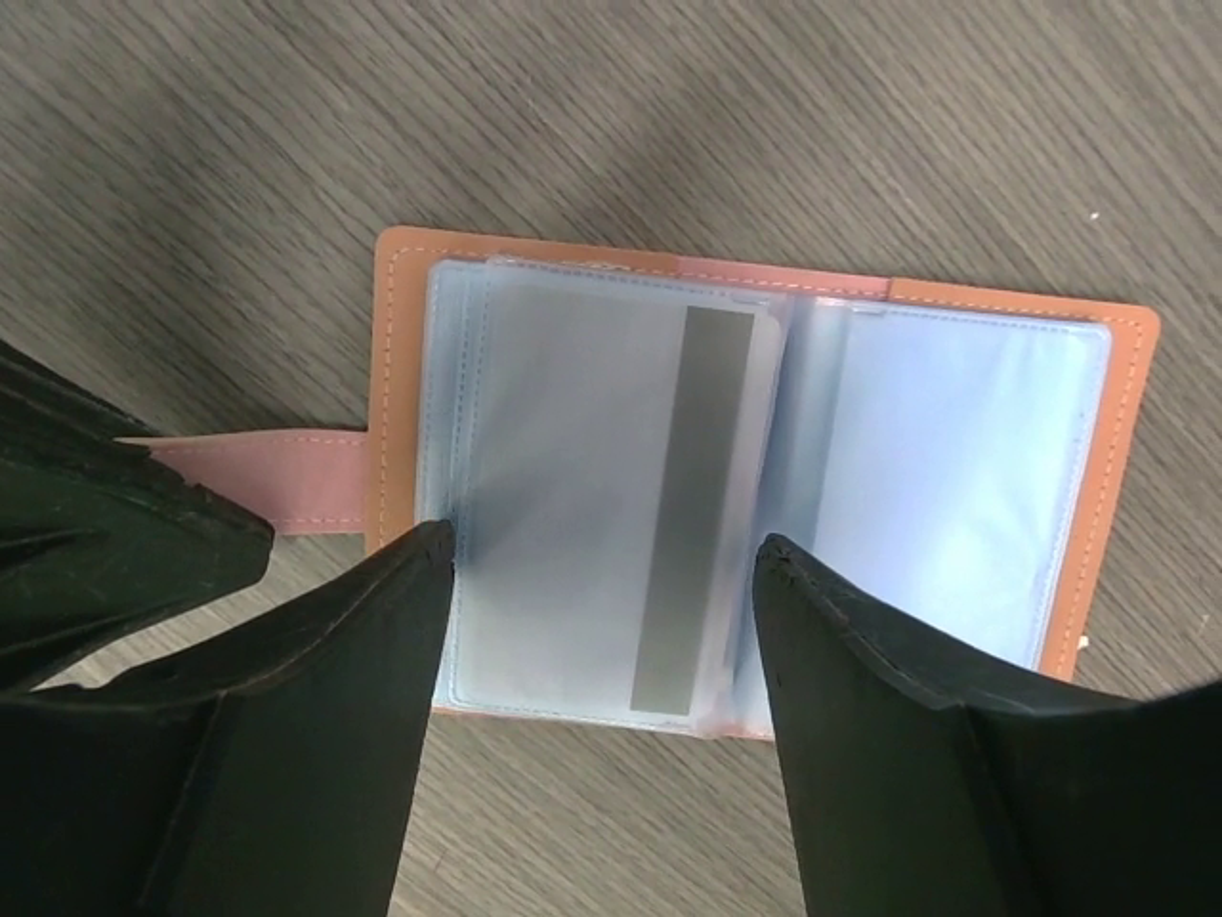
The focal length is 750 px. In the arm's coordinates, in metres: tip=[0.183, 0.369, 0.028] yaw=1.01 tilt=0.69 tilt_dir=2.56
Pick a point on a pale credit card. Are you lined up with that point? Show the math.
Pale credit card: pixel (575, 497)
Spot straight below the gripper: (599, 546)
Offset right in the image ~ -0.005 m
Offset up in the image ~ 0.010 m
Image right, in the arm's axes = (cos(yaw), sin(yaw)) = (cos(1.01), sin(1.01)) = (0.532, 0.847)
Image up, in the arm's axes = (-sin(yaw), cos(yaw)) = (-0.847, 0.532)
Move = offset right * image right + offset up * image up = -0.005 * (0.532, 0.847) + 0.010 * (-0.847, 0.532) = (-0.011, 0.001) m
New position = tip + move = (0.183, 0.369) + (-0.011, 0.001) = (0.172, 0.370) m
Distance to move = sqrt((-0.011)**2 + 0.001**2) = 0.011 m
Lined up (within 0.02 m)? 0.011 < 0.02, so yes
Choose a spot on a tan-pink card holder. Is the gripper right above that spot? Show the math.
Tan-pink card holder: pixel (392, 383)
Spot straight below the gripper: (599, 546)
Offset right in the image ~ -0.042 m
Offset up in the image ~ 0.031 m
Image right, in the arm's axes = (cos(yaw), sin(yaw)) = (cos(1.01), sin(1.01)) = (0.532, 0.847)
Image up, in the arm's axes = (-sin(yaw), cos(yaw)) = (-0.847, 0.532)
Move = offset right * image right + offset up * image up = -0.042 * (0.532, 0.847) + 0.031 * (-0.847, 0.532) = (-0.049, -0.019) m
New position = tip + move = (0.183, 0.369) + (-0.049, -0.019) = (0.134, 0.350) m
Distance to move = sqrt((-0.049)**2 + (-0.019)**2) = 0.053 m
Lined up (within 0.02 m)? 0.053 >= 0.02, so no
